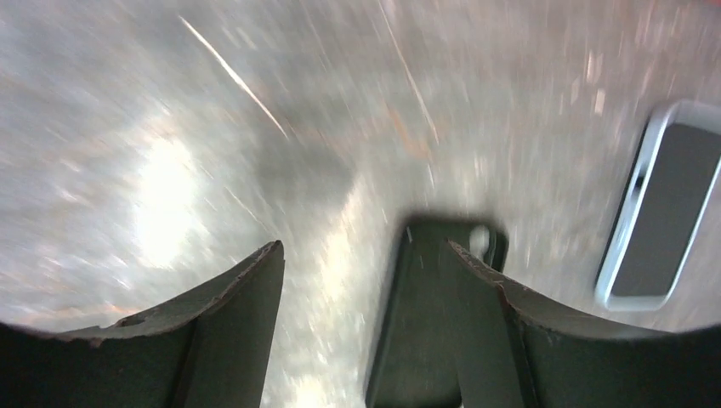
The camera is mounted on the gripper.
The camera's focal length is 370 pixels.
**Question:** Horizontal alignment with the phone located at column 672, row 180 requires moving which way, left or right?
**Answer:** Right, that's it.

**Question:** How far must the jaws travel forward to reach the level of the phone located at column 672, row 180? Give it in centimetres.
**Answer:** 10.2 centimetres forward.

